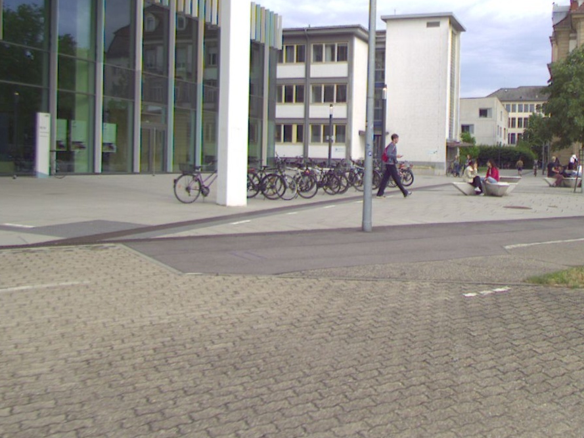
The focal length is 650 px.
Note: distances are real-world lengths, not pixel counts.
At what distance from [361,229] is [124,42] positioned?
2118cm

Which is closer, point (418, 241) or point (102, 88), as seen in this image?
point (418, 241)

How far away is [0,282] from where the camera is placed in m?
6.68

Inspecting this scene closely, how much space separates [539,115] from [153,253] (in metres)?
20.6

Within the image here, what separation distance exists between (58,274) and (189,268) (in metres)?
1.37

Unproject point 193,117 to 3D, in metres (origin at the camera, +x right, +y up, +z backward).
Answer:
(-5.11, 5.18, -34.47)

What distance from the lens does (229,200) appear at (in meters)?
15.7

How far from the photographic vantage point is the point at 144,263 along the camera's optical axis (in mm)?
7856

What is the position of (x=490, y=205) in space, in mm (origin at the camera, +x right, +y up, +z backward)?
(5341, 361, -17178)

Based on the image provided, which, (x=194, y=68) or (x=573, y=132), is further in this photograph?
(x=194, y=68)

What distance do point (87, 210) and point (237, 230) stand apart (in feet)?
13.4

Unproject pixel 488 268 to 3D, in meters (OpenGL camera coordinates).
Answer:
(2.48, -0.60, -8.09)

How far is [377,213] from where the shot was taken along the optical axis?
555 inches

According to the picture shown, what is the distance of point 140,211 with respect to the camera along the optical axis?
1358 centimetres

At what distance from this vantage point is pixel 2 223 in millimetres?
10952

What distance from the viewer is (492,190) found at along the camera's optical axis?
70.2 feet

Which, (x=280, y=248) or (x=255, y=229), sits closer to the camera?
(x=280, y=248)

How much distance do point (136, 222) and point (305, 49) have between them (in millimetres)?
43364

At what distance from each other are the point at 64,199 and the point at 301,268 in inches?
376

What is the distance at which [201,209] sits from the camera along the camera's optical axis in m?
14.5

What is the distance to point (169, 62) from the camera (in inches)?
1255

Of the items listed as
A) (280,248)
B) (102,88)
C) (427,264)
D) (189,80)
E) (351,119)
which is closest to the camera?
(427,264)

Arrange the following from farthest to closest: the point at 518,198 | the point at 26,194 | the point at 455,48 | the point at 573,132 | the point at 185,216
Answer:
the point at 455,48
the point at 573,132
the point at 518,198
the point at 26,194
the point at 185,216
